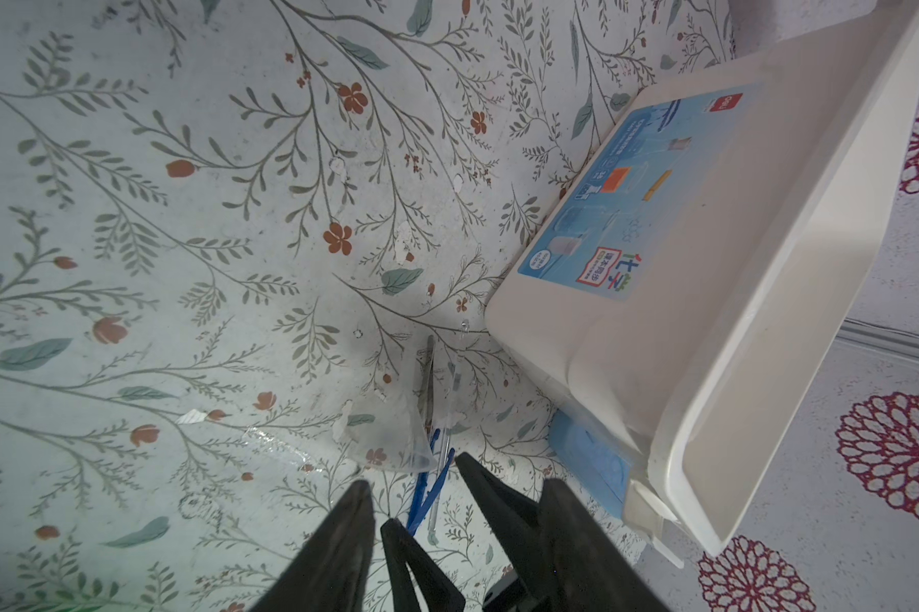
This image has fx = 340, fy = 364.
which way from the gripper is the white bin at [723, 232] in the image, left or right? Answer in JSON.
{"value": "right"}
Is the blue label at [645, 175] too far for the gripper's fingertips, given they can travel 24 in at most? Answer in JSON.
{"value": false}
